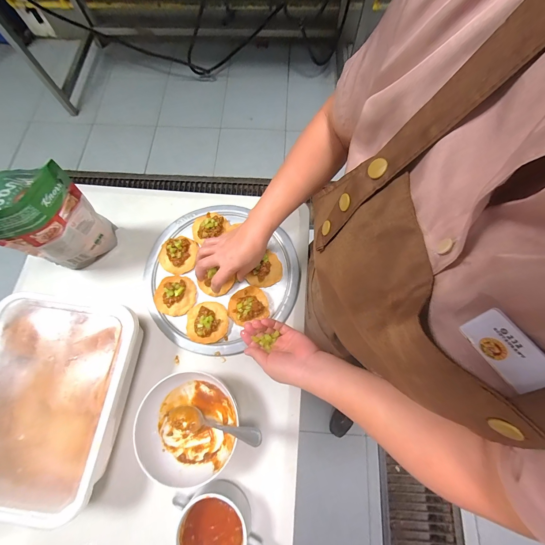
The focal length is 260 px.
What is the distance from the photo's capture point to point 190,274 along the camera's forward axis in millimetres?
544

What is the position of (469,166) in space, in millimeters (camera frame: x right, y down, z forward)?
(121, -65, 160)

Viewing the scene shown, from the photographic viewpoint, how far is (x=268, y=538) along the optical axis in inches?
16.05

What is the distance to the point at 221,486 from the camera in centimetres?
42.2

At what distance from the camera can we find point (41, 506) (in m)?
0.375

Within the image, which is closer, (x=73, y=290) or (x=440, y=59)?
(x=440, y=59)

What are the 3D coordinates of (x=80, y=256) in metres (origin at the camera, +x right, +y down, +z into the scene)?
(-0.380, -0.032, 0.513)

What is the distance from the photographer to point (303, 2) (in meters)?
1.898

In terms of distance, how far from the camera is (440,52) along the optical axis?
0.521 feet

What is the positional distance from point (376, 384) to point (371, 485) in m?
1.134

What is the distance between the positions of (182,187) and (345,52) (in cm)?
160.5

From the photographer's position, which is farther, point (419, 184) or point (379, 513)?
point (379, 513)

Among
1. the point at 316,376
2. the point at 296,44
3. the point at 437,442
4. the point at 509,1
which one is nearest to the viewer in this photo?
the point at 509,1

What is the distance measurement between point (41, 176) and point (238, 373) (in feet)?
1.471

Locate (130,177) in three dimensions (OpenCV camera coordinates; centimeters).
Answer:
(-91.5, -61.1, 166.9)

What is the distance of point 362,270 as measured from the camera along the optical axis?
0.220m

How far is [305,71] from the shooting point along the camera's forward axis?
74.98 inches

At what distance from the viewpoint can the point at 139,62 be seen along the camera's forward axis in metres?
1.938

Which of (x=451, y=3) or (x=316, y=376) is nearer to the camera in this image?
(x=451, y=3)

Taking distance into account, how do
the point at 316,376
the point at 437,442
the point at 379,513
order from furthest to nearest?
1. the point at 379,513
2. the point at 316,376
3. the point at 437,442

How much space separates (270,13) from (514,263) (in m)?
2.613

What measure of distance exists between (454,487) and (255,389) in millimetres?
313

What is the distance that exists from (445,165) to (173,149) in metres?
1.889
